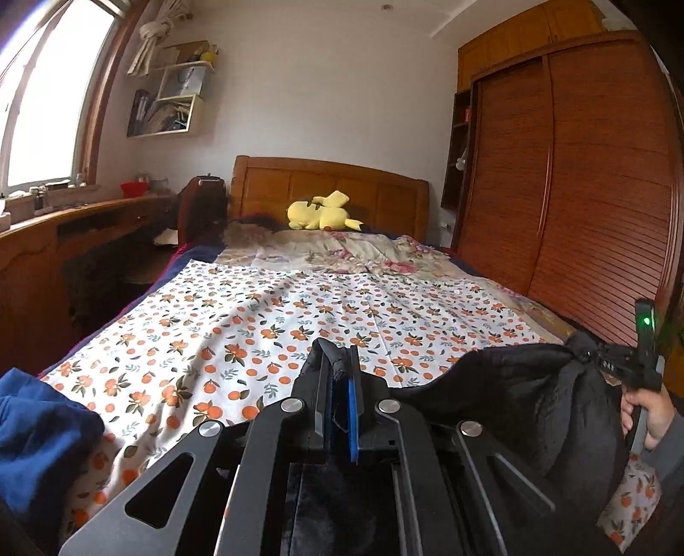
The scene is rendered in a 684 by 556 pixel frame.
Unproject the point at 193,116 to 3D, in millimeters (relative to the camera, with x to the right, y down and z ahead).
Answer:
(-1063, -1223, 1373)

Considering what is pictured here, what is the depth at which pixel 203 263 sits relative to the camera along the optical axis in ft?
3.188

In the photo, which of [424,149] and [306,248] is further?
[424,149]

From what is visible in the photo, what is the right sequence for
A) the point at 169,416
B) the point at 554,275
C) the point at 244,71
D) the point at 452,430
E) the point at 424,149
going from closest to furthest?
the point at 452,430 → the point at 169,416 → the point at 554,275 → the point at 244,71 → the point at 424,149

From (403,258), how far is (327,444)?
152.4 cm

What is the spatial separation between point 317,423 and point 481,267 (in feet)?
5.451

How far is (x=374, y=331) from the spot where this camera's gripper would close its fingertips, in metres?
0.562

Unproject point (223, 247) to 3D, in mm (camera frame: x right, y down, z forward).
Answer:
(-586, -194, 1206)

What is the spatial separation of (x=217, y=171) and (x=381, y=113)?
53.60 inches

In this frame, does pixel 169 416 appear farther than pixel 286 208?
No

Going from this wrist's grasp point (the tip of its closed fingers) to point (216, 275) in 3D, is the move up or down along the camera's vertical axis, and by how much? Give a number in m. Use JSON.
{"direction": "up", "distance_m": 0.074}

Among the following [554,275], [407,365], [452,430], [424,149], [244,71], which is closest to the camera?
[452,430]

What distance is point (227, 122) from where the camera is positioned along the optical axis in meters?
1.578

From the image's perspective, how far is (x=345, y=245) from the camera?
1516 mm

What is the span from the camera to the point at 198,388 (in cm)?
36.7

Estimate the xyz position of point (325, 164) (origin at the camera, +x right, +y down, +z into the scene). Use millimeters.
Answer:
(-113, -889, 1781)

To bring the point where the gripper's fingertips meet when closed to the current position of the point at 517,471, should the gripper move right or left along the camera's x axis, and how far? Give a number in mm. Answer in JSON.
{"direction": "right", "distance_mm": 47}

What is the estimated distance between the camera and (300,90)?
1.594 meters

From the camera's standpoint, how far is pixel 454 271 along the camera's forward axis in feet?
4.495

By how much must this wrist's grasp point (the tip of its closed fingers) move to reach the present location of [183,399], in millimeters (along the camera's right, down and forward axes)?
(-248, 143, 202)

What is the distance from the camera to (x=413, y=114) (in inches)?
70.57

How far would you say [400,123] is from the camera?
1.807m

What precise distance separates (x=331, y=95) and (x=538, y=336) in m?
2.041

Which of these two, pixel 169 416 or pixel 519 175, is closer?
pixel 169 416

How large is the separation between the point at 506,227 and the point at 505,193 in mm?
207

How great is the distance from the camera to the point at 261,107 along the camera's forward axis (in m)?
1.590

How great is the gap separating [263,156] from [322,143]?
1.488ft
